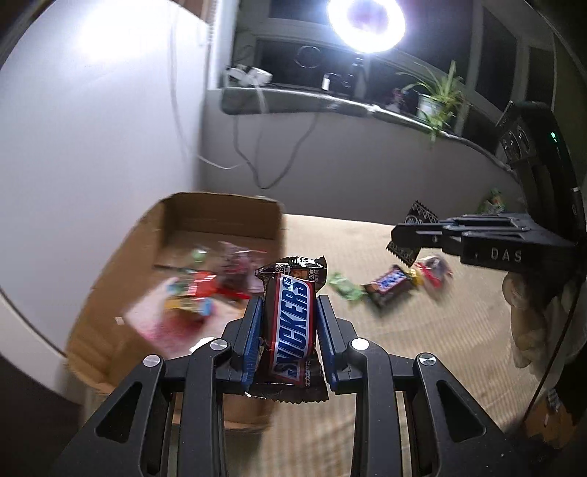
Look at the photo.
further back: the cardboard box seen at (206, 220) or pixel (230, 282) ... the cardboard box seen at (206, 220)
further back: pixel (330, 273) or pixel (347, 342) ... pixel (330, 273)
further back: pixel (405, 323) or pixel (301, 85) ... pixel (301, 85)
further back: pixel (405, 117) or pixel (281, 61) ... pixel (281, 61)
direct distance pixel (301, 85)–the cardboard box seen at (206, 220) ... 130.7cm
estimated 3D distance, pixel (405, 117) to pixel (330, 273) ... 59.2cm
